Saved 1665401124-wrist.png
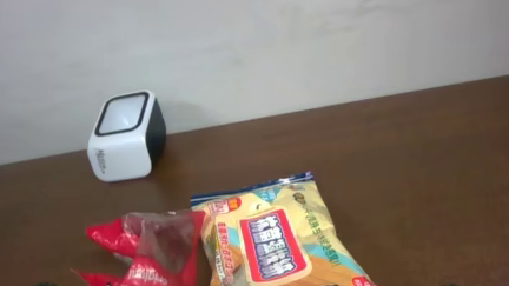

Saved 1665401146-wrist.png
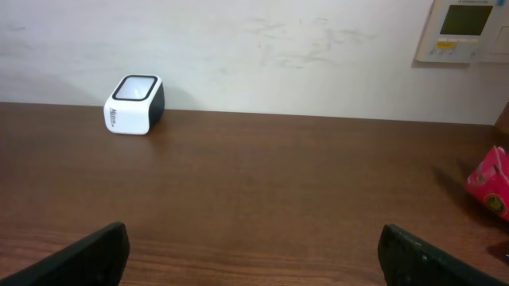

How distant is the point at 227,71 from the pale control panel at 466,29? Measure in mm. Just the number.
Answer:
509
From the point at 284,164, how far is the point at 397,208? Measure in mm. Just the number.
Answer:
181
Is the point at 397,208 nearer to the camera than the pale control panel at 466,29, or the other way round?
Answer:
point at 397,208
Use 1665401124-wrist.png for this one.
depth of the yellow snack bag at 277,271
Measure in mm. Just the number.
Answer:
283
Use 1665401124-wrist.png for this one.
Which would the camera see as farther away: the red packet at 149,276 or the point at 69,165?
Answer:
point at 69,165
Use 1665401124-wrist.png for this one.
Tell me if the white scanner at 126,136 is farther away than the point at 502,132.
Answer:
Yes.
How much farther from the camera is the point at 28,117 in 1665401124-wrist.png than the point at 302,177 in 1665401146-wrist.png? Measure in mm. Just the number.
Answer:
248
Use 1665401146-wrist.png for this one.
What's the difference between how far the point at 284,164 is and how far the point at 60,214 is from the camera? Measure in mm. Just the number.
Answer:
115
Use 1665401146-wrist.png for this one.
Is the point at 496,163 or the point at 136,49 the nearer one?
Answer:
point at 496,163
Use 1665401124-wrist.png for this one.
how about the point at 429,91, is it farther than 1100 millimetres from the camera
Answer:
No.
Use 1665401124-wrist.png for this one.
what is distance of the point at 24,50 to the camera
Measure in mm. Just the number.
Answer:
610
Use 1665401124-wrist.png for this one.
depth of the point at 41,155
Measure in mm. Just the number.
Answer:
702
